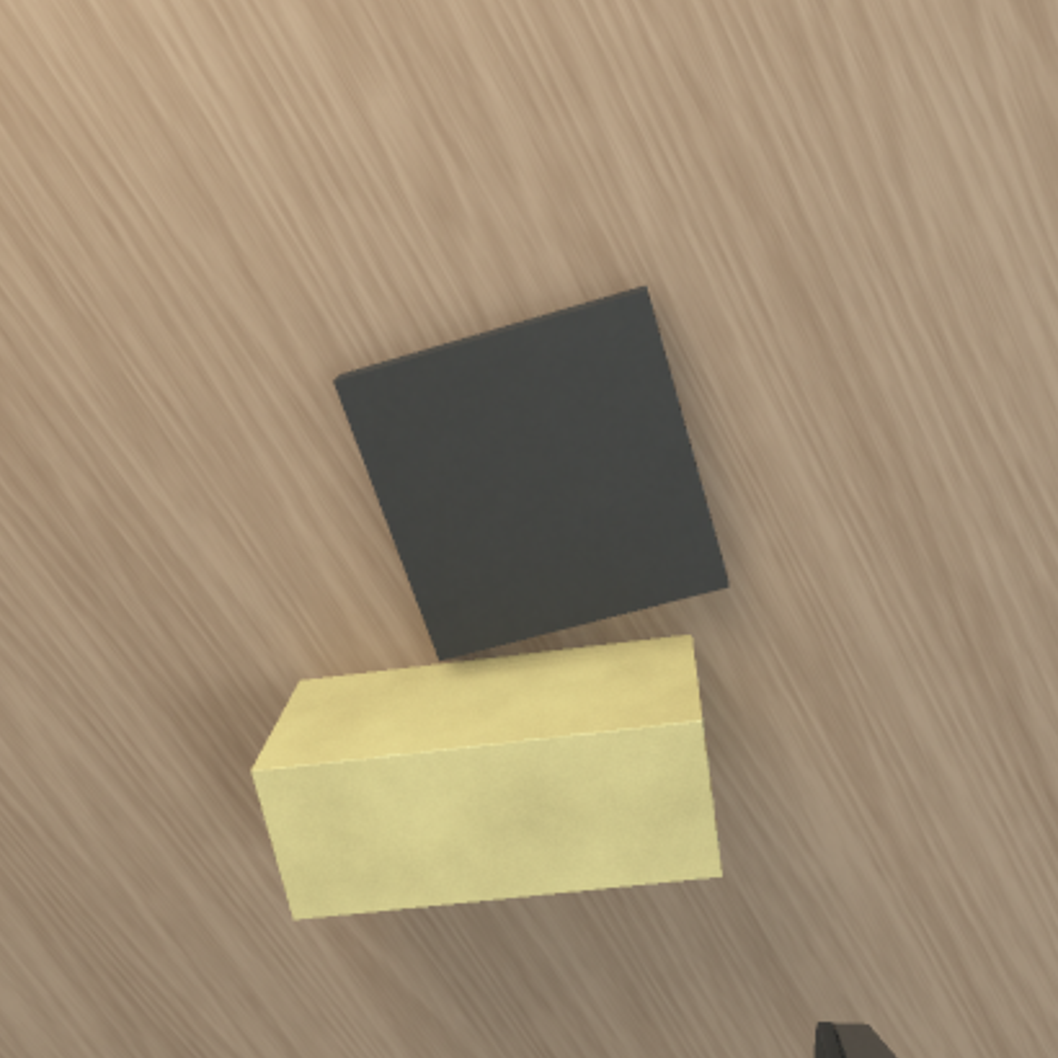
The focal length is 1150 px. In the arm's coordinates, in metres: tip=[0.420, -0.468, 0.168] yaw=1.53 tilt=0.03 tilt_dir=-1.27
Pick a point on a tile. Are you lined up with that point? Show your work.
Tile: pixel (538, 476)
Where the gripper would land: (536, 438)
Error right in the picture ≈ 0.000 m
Error up in the picture ≈ -0.011 m
Picture right, in the arm's axes = (cos(yaw), sin(yaw)) = (cos(1.53), sin(1.53)) = (0.041, 0.999)
Picture up, in the arm's axes = (-sin(yaw), cos(yaw)) = (-0.999, 0.041)
Move = error right * picture right + error up * picture up = 0.000 * (0.041, 0.999) + (-0.011) * (-0.999, 0.041) = (0.011, 0.000) m
New position = tip + move = (0.420, -0.468) + (0.011, 0.000) = (0.431, -0.468) m
Distance to move = sqrt(0.011^2 + 0.000^2) = 0.011 m
Lined up (within 0.02 m)? 0.011 < 0.02, so yes
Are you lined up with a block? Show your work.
Block: pixel (491, 780)
Where the gripper would land: (536, 438)
Error right in the picture ≈ -0.010 m
Error up in the picture ≈ -0.087 m
Picture right, in the arm's axes = (cos(yaw), sin(yaw)) = (cos(1.53), sin(1.53)) = (0.041, 0.999)
Picture up, in the arm's axes = (-sin(yaw), cos(yaw)) = (-0.999, 0.041)
Move = error right * picture right + error up * picture up = -0.010 * (0.041, 0.999) + (-0.087) * (-0.999, 0.041) = (0.087, -0.014) m
New position = tip + move = (0.420, -0.468) + (0.087, -0.014) = (0.507, -0.482) m
Distance to move = sqrt(0.087^2 + (-0.014)^2) = 0.088 m
Lined up (within 0.02 m)? 0.088 >= 0.02, so no
